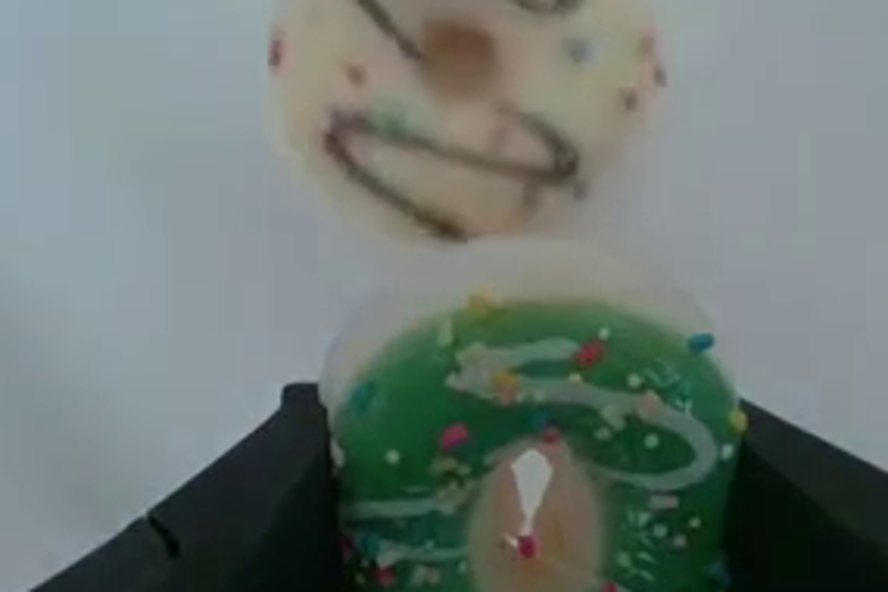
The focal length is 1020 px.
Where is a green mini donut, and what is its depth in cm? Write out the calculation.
Pixel: (537, 419)
Edge pixels: (341, 505), (718, 553)
Span in the image = sqrt((718 - 341)**2 + (553 - 505)**2) = 380 px
Actual span ~ 3.4 cm
Distance = focal length * actual span / span in the image = 1020 * 3.4 / 380 = 9.1 cm
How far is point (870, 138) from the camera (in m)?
0.13
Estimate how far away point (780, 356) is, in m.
0.13
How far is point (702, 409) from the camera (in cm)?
8.7
